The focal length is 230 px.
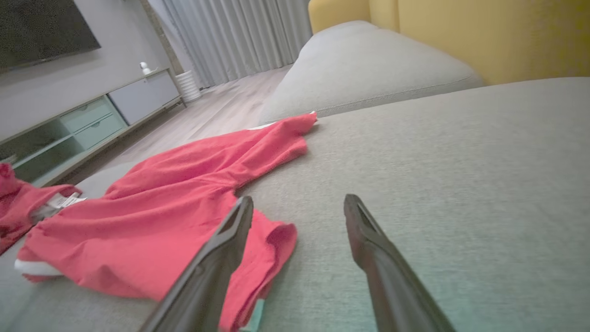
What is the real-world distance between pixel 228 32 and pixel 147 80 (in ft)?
5.209

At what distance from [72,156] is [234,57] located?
8.558ft

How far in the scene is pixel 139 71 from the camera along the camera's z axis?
2.561 meters

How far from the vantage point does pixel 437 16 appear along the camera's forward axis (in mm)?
732

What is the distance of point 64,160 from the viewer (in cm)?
168.6

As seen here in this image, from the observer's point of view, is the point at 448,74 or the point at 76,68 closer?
the point at 448,74

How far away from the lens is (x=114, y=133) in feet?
6.474

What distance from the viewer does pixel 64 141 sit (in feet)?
5.478

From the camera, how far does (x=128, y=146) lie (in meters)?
2.173

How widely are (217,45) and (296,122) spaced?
3.888 m

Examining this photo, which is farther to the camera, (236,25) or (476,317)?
(236,25)

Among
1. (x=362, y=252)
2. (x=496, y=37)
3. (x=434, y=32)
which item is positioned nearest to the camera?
(x=362, y=252)

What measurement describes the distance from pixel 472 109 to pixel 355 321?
285 millimetres

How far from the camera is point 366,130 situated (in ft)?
0.958

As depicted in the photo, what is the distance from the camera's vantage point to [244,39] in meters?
3.326

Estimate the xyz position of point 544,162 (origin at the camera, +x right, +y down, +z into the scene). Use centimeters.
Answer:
(20.2, -1.8, 17.5)

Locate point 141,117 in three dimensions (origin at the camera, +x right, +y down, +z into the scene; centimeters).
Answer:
(-155.5, -67.6, 225.6)

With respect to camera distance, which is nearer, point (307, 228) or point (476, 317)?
point (476, 317)

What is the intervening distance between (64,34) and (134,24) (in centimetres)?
91.2

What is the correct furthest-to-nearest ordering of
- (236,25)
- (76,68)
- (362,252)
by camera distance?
(236,25)
(76,68)
(362,252)

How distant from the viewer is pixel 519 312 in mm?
110

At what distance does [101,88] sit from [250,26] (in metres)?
2.105

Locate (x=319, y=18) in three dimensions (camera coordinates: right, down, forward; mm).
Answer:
(253, -1750, 2348)
